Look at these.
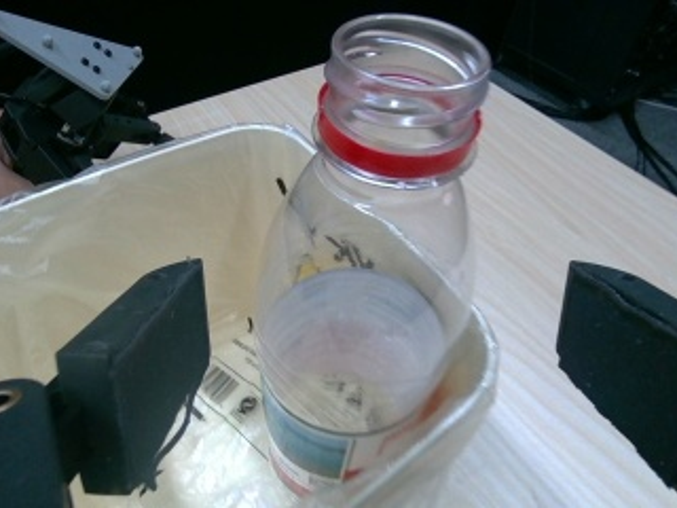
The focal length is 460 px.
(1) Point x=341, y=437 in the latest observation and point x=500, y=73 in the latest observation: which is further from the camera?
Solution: point x=500, y=73 in the latest observation
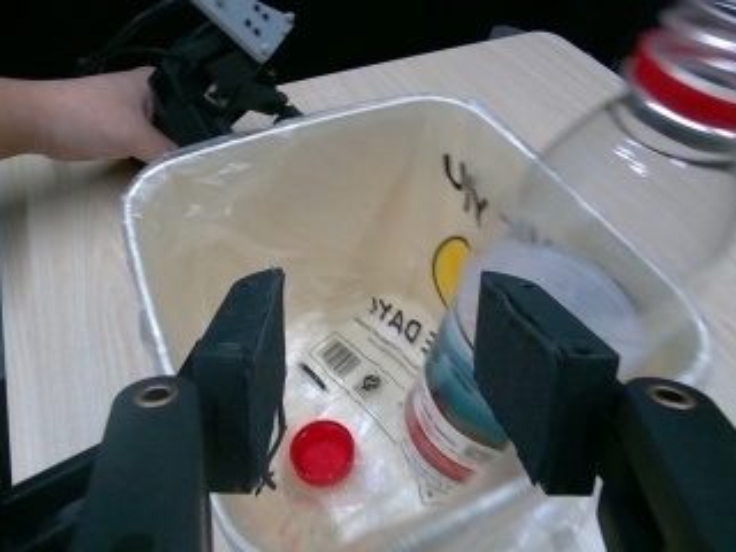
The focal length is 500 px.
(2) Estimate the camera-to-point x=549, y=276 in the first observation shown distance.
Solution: 13.6 in
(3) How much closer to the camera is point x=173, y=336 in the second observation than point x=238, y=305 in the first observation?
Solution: 5.2 in
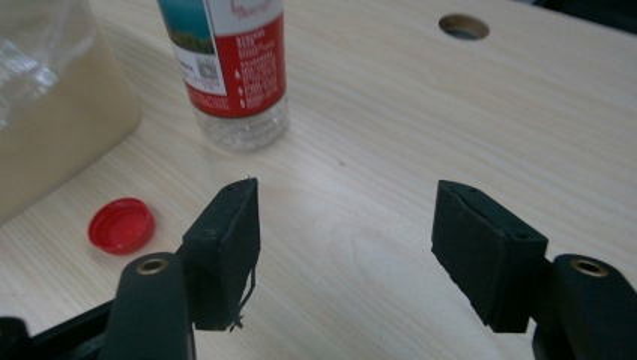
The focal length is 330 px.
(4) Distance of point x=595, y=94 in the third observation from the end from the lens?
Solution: 61.3 in
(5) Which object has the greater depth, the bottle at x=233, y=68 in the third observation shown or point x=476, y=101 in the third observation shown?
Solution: point x=476, y=101 in the third observation shown
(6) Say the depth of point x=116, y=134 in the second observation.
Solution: 12.7 in
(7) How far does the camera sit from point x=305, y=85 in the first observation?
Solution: 20.0 in
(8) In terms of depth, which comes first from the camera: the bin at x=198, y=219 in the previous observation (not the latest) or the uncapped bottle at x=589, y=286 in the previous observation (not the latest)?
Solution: the uncapped bottle
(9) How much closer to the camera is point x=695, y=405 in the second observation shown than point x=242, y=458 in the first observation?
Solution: 7.1 in
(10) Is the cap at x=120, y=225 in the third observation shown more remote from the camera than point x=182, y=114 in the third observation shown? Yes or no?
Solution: no
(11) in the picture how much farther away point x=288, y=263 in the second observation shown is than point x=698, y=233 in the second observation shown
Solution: 5.7 in
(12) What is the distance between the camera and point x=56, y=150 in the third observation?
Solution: 7.7 in
